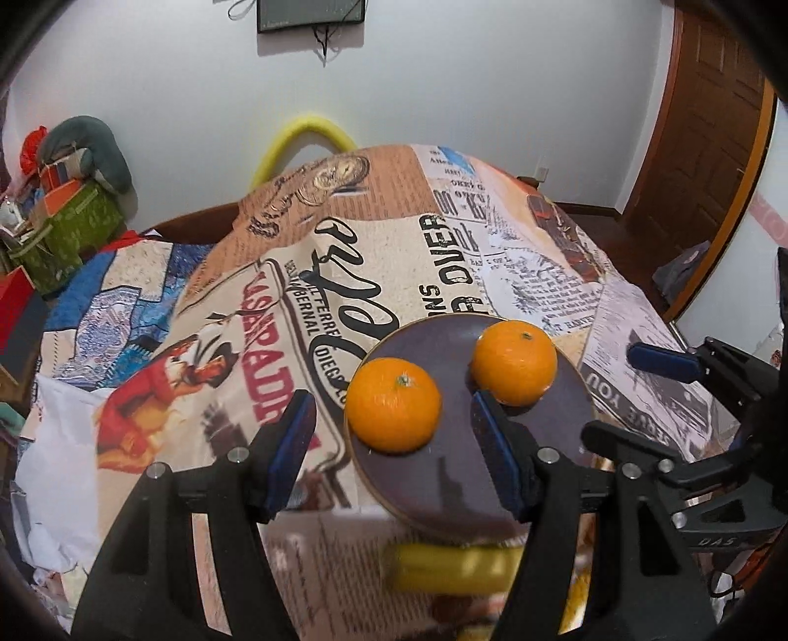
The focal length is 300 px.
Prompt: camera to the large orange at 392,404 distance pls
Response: That's 17.5cm.

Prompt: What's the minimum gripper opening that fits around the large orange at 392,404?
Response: That'd be about 6.0cm.

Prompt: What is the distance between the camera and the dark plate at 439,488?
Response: The dark plate at 439,488 sits about 17.6cm away.

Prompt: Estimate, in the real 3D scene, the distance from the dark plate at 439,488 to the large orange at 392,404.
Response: It comes to 6.8cm.

